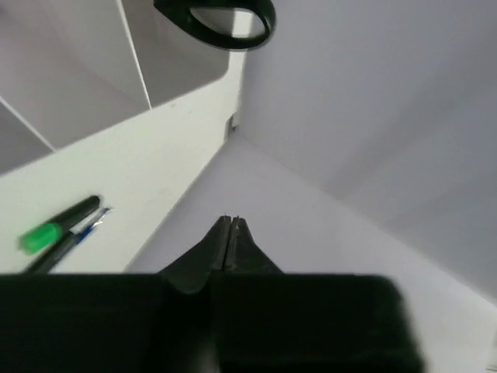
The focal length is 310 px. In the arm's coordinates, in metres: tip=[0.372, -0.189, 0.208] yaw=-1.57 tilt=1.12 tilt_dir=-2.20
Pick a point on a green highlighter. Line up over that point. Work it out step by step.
Green highlighter: at (50, 231)
Spot straight below the gripper: left of the image
Offset right in the image ~ -0.114 m (measured in the arm's xy plane; from this camera angle, the point appears right of the landing spot)
Offset up in the image ~ -0.190 m
Image right, in the arm's axes = (cos(yaw), sin(yaw)) = (cos(-1.57), sin(-1.57)) = (0.001, -1.000)
Image up, in the arm's axes = (-sin(yaw), cos(yaw)) = (1.000, 0.001)
Move = offset right * image right + offset up * image up = -0.114 * (0.001, -1.000) + (-0.190) * (1.000, 0.001) = (-0.190, 0.114) m
New position = tip + move = (0.372, -0.189) + (-0.190, 0.114) = (0.182, -0.075) m
Distance to move = sqrt((-0.190)**2 + 0.114**2) = 0.222 m
Lined up before the move (within 0.02 m)? 0.222 >= 0.02, so no
